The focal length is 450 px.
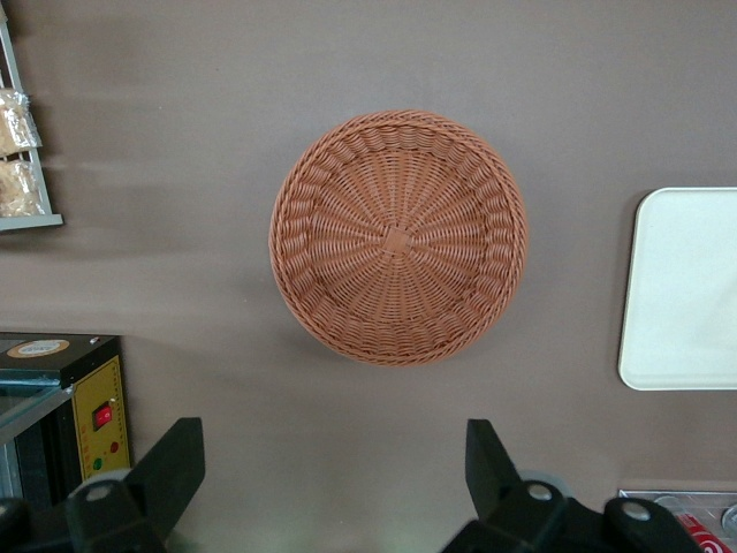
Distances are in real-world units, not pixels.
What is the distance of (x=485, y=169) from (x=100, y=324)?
1.741 feet

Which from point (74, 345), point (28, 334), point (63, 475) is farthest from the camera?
point (28, 334)

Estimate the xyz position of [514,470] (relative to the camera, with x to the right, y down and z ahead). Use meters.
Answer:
(0.037, 0.049, 0.116)

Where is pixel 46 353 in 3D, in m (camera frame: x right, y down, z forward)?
(-0.385, 0.083, 0.525)

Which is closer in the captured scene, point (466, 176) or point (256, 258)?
point (466, 176)

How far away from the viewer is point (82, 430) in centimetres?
51.8

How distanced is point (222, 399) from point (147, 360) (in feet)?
0.373

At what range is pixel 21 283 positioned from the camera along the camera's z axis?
1.914ft

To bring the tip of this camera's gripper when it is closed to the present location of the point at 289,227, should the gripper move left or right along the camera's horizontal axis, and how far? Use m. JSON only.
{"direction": "left", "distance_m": 0.083}

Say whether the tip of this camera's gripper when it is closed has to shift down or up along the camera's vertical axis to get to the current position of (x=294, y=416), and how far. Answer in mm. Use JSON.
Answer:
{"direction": "down", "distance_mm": 133}

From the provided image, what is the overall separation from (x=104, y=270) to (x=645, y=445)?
0.772m

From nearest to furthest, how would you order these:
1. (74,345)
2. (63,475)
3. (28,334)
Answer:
(63,475) < (74,345) < (28,334)

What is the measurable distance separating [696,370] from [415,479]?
0.409 metres

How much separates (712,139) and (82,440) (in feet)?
2.711

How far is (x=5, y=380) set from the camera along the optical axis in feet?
1.573

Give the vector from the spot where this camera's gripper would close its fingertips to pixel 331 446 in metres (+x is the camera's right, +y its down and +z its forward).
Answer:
(-0.045, 0.178, 0.465)

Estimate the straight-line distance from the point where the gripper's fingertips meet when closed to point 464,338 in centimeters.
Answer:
38.8

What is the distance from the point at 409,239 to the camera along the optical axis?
0.550 meters

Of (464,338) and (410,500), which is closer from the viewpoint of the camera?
(464,338)

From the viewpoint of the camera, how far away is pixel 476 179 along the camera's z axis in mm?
518

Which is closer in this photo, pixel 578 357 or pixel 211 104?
pixel 211 104

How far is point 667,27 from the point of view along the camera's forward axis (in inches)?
19.97

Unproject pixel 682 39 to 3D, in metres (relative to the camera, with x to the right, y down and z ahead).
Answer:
(0.356, -0.278, 0.510)

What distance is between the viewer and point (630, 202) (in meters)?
0.549

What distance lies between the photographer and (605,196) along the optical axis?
54.8 cm

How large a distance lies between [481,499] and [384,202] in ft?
1.460

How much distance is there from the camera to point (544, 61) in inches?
20.34
